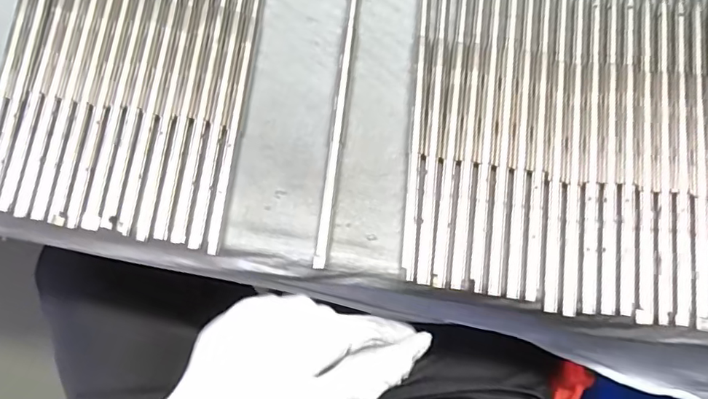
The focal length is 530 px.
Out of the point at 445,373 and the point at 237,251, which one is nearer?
the point at 237,251

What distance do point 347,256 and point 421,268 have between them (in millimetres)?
42

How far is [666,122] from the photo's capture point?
1.013ft

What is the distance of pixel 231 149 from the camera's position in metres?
0.31

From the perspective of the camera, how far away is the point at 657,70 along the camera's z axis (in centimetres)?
31.8

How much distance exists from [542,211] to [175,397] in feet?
0.72

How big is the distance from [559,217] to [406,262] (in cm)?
8.9

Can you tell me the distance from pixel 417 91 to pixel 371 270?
108 mm

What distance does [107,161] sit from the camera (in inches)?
11.92

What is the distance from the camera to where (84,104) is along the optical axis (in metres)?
0.31

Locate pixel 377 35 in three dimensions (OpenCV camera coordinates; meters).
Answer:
(0.014, -0.101, 0.329)

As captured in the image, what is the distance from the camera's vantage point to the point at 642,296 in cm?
29.0

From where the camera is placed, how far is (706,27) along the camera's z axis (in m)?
0.33

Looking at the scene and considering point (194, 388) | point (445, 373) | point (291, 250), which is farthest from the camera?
point (445, 373)

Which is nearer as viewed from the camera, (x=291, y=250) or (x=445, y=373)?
(x=291, y=250)

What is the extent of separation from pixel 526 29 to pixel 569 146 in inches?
3.03

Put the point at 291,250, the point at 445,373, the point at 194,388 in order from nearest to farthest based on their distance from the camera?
the point at 194,388
the point at 291,250
the point at 445,373

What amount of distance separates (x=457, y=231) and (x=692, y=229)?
0.422ft

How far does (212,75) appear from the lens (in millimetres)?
315

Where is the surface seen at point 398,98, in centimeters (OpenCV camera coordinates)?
(2.6, -6.0, 32.0)

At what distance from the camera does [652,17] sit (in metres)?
0.33

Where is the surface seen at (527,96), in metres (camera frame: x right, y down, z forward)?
(0.101, -0.060, 0.314)
